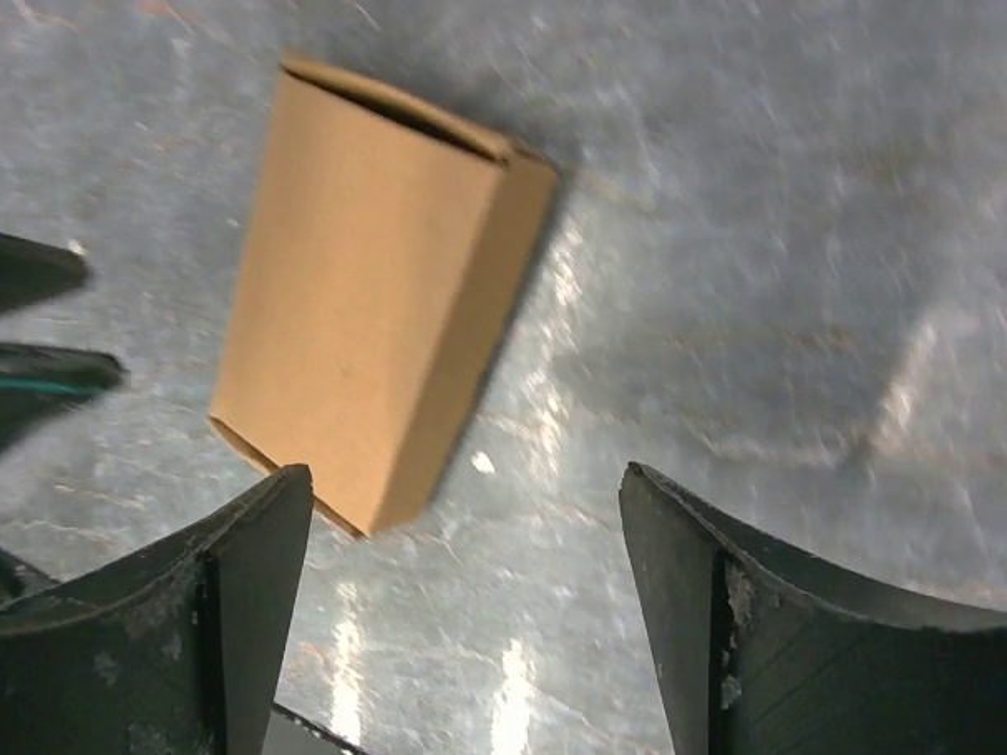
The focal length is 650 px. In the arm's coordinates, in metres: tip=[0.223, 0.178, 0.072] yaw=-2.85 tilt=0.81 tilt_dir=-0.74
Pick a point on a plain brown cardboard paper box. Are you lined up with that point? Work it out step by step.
Plain brown cardboard paper box: at (397, 216)
Where the gripper would land if lowered vertically: (559, 417)
Offset right in the picture ≈ -0.038 m
Offset up in the picture ≈ 0.061 m
Picture right, in the arm's axes = (cos(yaw), sin(yaw)) = (cos(-2.85), sin(-2.85)) = (-0.958, -0.287)
Picture up, in the arm's axes = (-sin(yaw), cos(yaw)) = (0.287, -0.958)
Move = offset right · picture right + offset up · picture up = -0.038 · (-0.958, -0.287) + 0.061 · (0.287, -0.958) = (0.054, -0.048) m
Target = tip + move = (0.223, 0.178) + (0.054, -0.048) = (0.277, 0.130) m
Length of the move = √(0.054² + (-0.048)²) = 0.072 m
Lined up (within 0.02 m)? 0.072 ≥ 0.02, so no
